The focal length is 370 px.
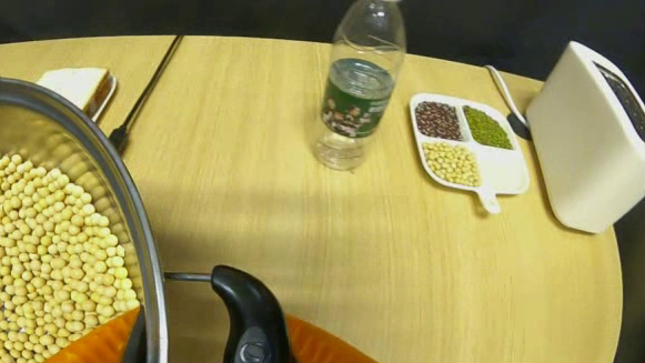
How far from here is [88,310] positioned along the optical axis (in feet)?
0.43

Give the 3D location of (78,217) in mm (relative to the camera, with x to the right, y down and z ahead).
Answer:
(-126, 24, 153)

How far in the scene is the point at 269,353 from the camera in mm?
103

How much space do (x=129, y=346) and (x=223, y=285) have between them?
42mm

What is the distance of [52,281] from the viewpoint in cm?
13.5

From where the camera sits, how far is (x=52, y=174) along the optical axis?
156 mm

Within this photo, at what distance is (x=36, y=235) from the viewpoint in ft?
0.47

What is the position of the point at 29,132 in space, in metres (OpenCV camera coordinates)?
(-0.153, -0.029, 0.140)

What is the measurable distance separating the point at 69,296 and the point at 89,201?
60 mm

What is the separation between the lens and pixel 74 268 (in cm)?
14.2

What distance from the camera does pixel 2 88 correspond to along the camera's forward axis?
11.7cm

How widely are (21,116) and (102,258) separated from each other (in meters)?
0.10

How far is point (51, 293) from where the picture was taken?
13.2 centimetres

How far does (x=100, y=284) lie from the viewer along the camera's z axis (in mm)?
140

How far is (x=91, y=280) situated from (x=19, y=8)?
1.898 feet

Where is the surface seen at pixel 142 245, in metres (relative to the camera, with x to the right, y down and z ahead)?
(-0.055, 0.024, 0.100)
